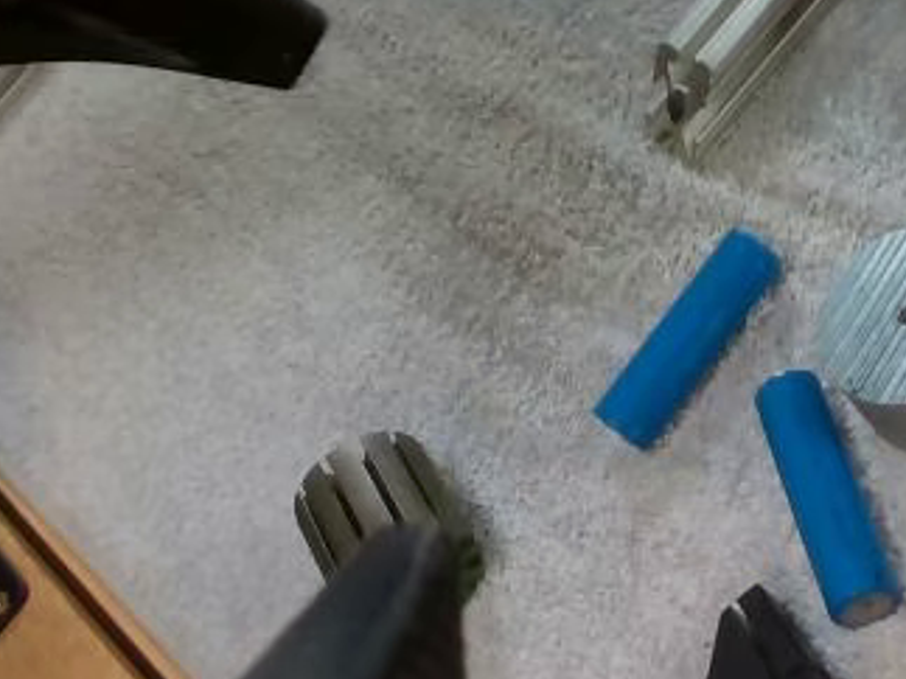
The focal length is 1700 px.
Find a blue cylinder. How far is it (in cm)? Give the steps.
Location: (831, 512)
Opposite edges: (780, 374), (871, 622)
Size in the image = √((871 - 780)² + (622 - 374)²) = 264 px
Real size ≈ 6.6 cm
Distance from the camera = focal length · real size / size in the image = 1700 · 6.6 / 264 = 42.5 cm
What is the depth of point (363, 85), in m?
0.610
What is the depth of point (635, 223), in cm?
51.2
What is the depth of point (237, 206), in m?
0.606
